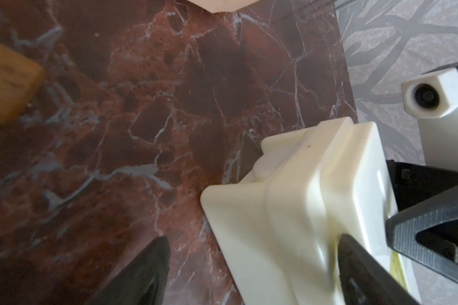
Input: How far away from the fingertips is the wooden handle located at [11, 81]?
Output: ~10.1 centimetres
